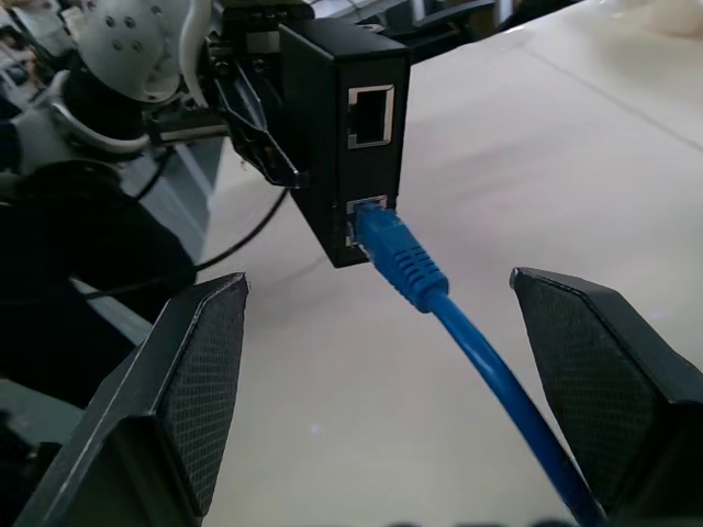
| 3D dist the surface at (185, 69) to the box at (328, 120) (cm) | 8.9 |
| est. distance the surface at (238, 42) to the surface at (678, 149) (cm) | 30.4 |
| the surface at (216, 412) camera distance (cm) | 7.5 |
